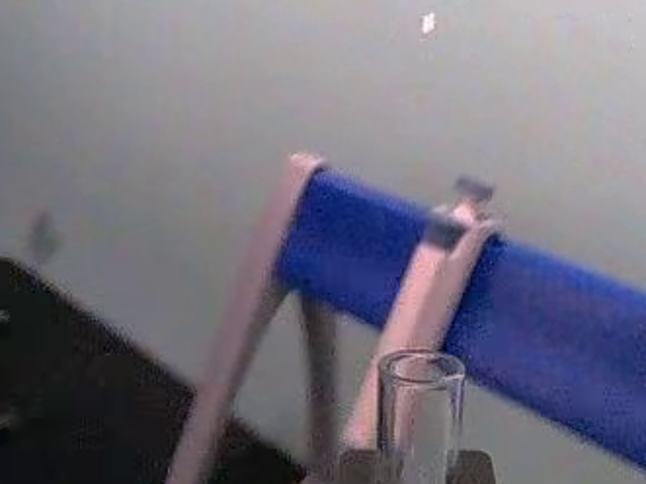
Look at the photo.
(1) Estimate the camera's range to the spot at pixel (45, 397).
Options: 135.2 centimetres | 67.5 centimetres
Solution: 67.5 centimetres
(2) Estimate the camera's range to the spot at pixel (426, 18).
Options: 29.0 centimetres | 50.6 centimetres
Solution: 50.6 centimetres
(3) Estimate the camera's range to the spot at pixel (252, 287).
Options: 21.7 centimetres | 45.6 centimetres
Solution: 45.6 centimetres
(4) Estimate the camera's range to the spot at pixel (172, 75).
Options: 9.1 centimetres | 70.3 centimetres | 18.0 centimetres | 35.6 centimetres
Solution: 70.3 centimetres
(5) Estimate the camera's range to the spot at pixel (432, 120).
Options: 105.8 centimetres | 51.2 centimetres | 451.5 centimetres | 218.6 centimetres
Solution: 51.2 centimetres
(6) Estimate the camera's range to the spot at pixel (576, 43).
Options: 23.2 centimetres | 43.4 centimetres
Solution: 43.4 centimetres
